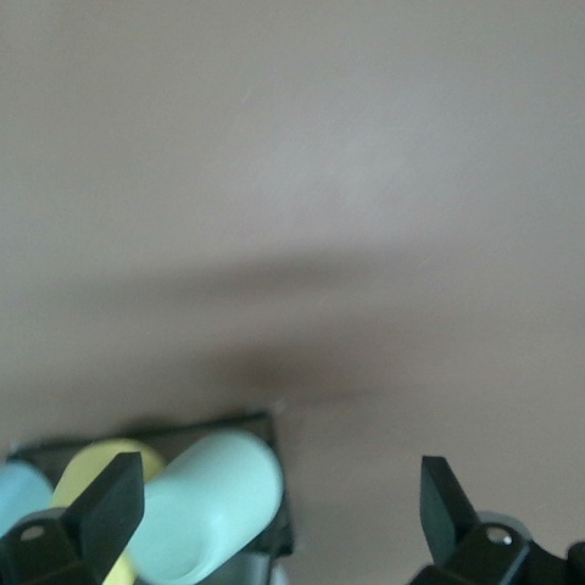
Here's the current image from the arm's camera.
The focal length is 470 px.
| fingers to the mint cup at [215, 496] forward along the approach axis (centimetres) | 9.8 |
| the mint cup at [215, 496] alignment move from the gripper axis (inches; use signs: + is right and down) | [-1.8, 2.7] |
